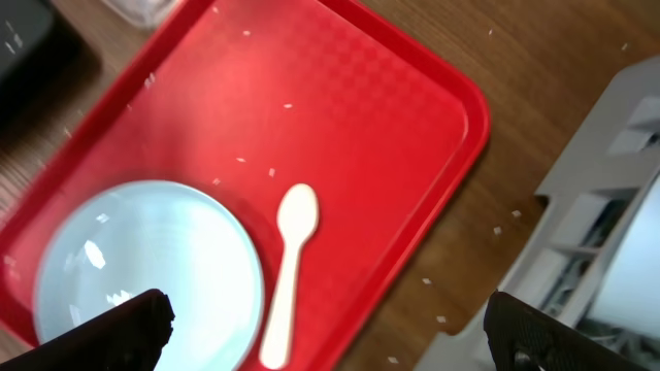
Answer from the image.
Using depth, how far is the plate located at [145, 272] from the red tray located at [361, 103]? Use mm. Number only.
246

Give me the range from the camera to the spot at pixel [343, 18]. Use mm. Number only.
320

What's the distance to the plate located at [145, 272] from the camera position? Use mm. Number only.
292

